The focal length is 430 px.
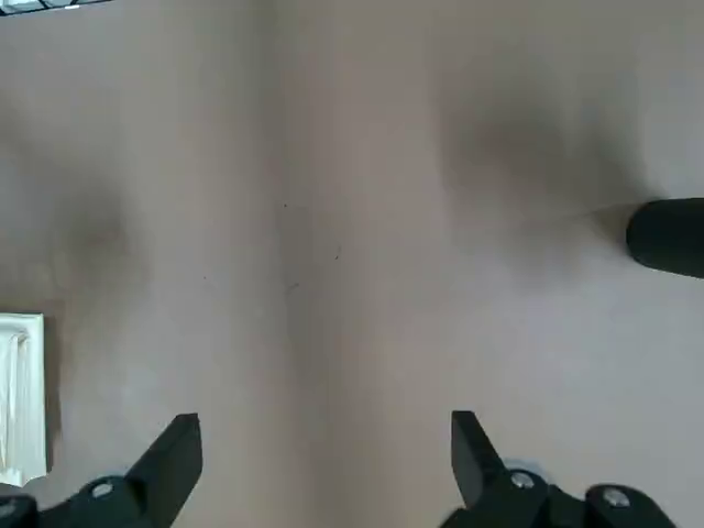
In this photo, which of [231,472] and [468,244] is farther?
[231,472]

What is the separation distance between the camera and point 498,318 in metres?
0.605

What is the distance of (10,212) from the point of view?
600 millimetres

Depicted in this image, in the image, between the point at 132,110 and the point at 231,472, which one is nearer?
the point at 132,110

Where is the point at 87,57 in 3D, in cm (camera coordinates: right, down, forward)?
(-36.2, -28.4, 57.5)

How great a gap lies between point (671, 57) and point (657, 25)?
46 millimetres

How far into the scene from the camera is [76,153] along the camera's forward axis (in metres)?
0.589

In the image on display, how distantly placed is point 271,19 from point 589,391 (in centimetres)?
68.5

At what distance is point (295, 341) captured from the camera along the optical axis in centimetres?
61.3

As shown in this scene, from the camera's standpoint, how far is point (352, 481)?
635 mm

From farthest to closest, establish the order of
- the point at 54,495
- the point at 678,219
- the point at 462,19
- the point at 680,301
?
the point at 54,495, the point at 680,301, the point at 462,19, the point at 678,219

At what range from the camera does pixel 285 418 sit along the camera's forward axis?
626 mm

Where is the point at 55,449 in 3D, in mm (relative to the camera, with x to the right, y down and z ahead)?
(-449, 277, 637)

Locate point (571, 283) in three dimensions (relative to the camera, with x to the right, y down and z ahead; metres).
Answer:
(0.308, 0.024, 0.598)

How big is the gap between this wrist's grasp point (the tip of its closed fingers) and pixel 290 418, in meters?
0.507

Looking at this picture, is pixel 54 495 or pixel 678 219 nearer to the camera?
pixel 678 219

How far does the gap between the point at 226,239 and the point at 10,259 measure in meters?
0.315

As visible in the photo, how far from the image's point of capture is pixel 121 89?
0.579m

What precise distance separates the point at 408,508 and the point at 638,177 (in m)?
0.581

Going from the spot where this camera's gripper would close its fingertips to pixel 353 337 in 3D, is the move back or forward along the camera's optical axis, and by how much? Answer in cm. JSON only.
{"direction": "forward", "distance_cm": 45.6}

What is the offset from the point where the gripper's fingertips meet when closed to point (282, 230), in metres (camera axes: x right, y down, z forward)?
(-0.091, -0.104, 0.441)

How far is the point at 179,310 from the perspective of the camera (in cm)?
61.1

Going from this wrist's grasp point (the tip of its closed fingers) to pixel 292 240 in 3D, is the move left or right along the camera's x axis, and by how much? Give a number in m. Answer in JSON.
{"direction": "left", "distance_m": 0.077}

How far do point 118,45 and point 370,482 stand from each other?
0.715m

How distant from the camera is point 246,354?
61.6 cm

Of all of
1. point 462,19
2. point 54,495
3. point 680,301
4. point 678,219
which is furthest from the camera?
point 54,495

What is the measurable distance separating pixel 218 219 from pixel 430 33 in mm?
383
